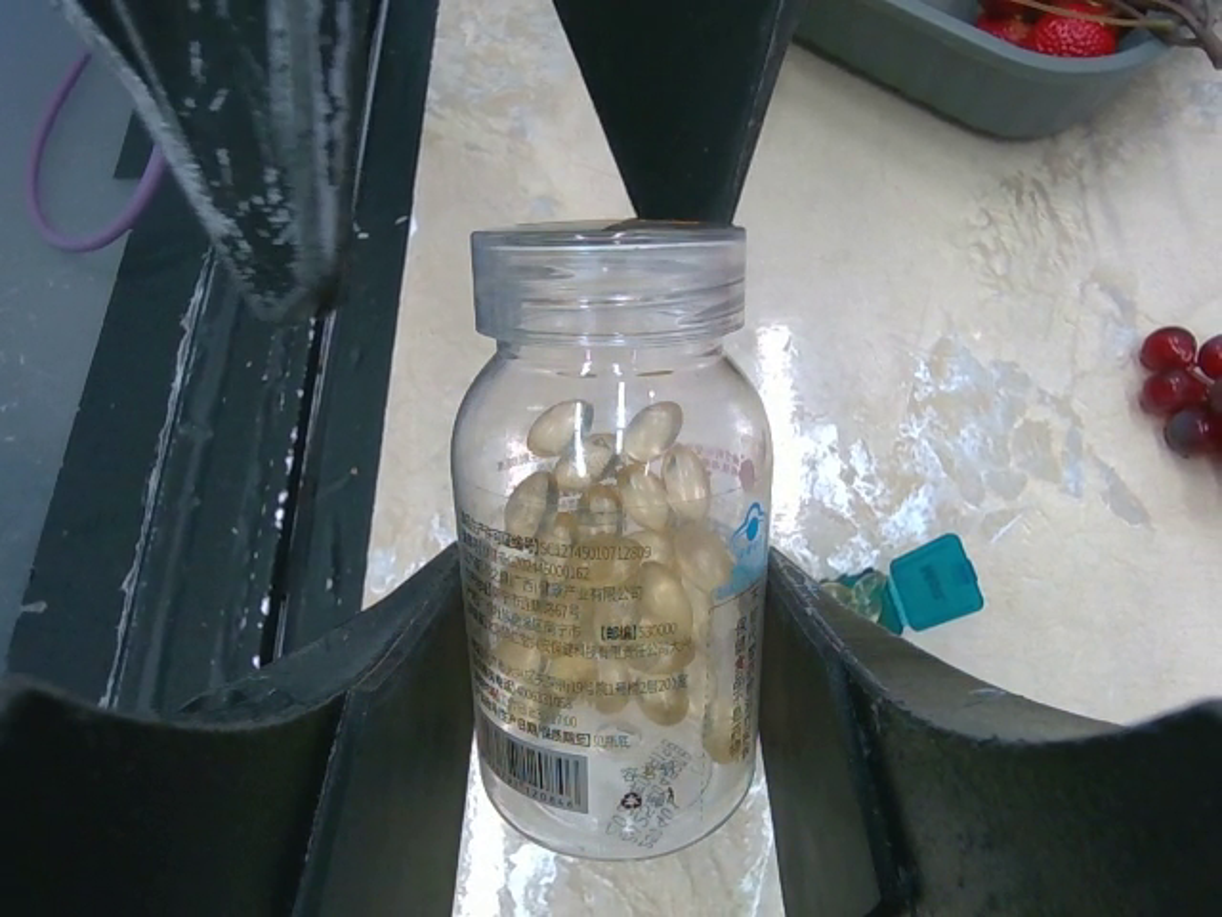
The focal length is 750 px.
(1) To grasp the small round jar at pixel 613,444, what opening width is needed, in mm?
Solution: It's about 45 mm across.
